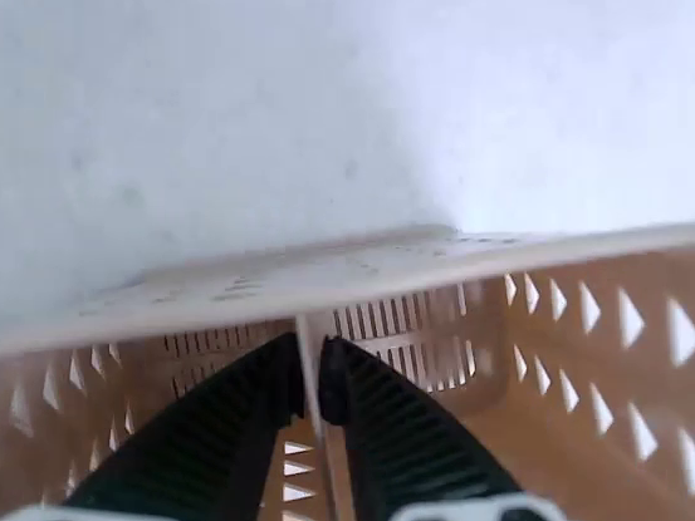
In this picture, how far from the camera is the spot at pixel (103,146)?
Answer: Close to 8.7 inches.
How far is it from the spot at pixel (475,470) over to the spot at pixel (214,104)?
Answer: Around 7.1 inches.
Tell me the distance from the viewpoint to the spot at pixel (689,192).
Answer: 9.8 inches from the camera.
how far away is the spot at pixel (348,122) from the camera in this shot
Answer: Its depth is about 9.1 inches.
